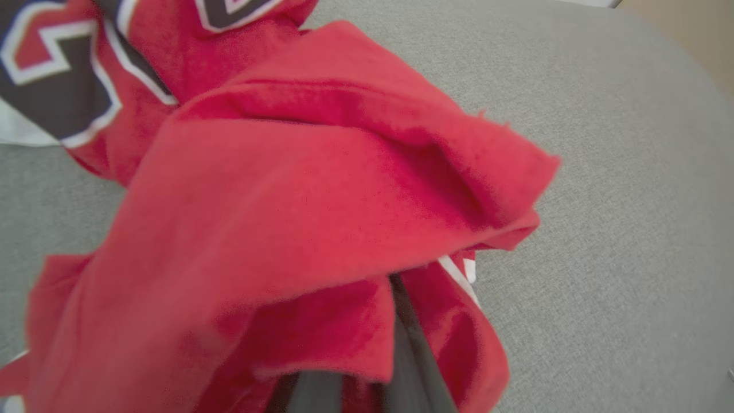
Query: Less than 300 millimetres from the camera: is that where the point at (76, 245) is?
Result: yep
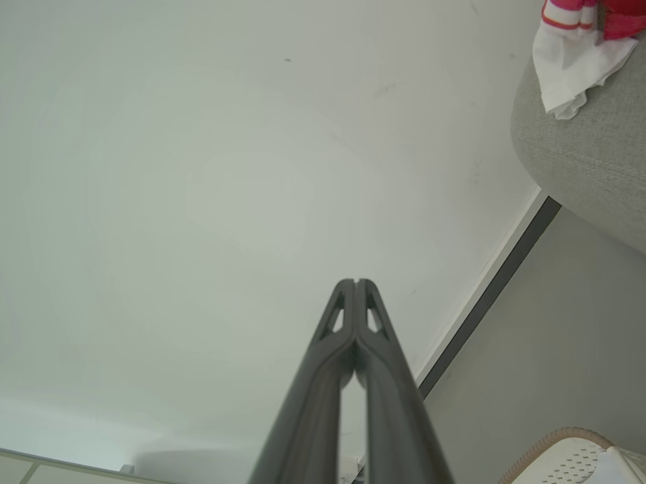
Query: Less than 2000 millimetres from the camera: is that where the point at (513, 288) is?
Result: yep
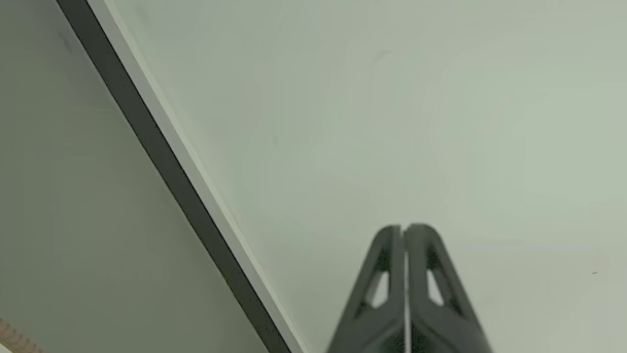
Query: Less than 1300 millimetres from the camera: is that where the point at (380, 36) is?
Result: yep
